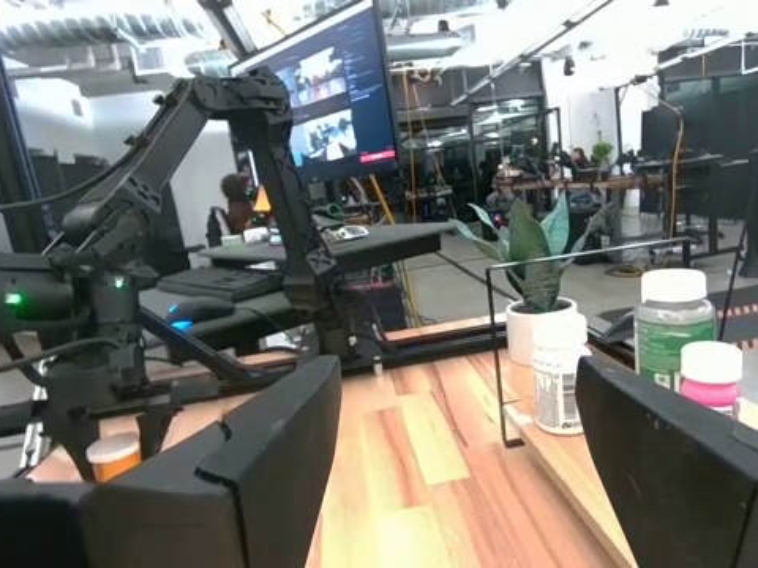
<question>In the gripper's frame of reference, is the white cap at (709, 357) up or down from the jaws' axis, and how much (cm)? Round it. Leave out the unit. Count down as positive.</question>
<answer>12</answer>
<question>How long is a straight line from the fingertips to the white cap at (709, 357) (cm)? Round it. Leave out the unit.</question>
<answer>31</answer>
